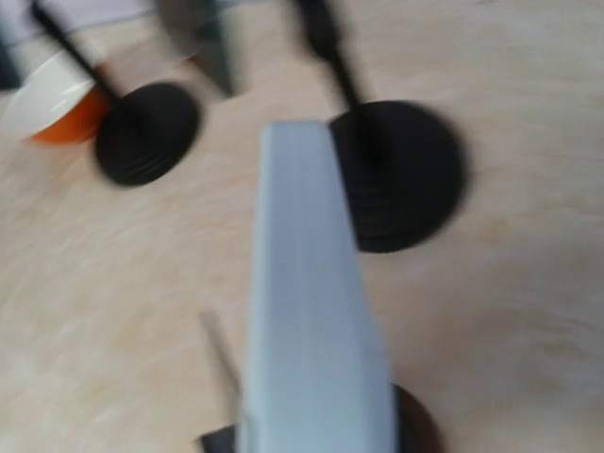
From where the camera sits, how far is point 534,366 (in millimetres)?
227

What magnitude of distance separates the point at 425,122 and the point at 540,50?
0.387 feet

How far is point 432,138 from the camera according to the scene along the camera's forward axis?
0.962ft

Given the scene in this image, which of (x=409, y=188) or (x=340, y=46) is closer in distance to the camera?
(x=340, y=46)

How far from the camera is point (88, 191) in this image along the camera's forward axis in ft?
1.341

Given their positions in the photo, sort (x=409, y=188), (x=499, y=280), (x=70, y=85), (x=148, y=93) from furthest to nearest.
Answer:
(x=70, y=85) > (x=148, y=93) > (x=409, y=188) > (x=499, y=280)

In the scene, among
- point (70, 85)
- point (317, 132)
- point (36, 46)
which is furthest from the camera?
point (36, 46)

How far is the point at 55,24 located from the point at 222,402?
0.279 metres

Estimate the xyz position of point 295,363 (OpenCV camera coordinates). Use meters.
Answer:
(0.000, 0.013, 0.043)

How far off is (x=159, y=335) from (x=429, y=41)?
0.300 m

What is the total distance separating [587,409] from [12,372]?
39.0cm

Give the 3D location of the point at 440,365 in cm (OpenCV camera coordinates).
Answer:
(7.6, 7.3, 24.4)

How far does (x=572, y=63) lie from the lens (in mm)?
308

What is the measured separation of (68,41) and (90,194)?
0.458 feet

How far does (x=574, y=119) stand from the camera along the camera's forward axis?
286 millimetres

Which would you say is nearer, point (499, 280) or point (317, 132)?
point (317, 132)

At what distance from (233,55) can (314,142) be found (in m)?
0.108

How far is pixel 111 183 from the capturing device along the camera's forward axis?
39.3 cm

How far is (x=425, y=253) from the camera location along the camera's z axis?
0.912ft

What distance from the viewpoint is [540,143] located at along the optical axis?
287 mm

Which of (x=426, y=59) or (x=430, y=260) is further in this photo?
(x=426, y=59)

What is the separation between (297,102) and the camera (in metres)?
0.375

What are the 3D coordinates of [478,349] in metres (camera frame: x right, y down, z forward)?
(0.096, 0.065, 0.241)
